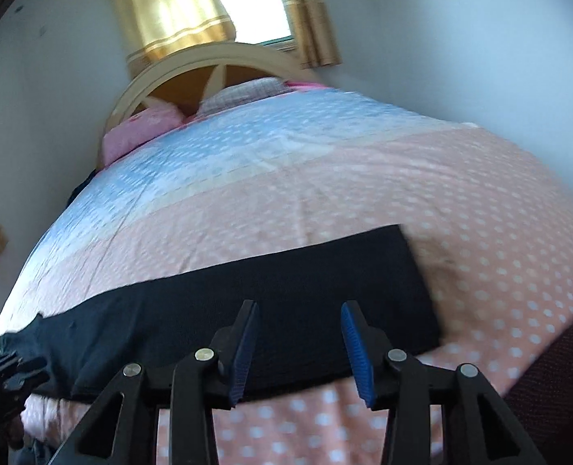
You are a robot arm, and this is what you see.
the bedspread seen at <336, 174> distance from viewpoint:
370 mm
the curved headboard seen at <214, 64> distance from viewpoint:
1459 mm
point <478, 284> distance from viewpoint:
166 mm
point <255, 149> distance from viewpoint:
595 mm
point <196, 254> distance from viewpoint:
296 mm
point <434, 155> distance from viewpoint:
337 mm
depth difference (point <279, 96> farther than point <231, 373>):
1227 mm
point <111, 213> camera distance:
562 mm
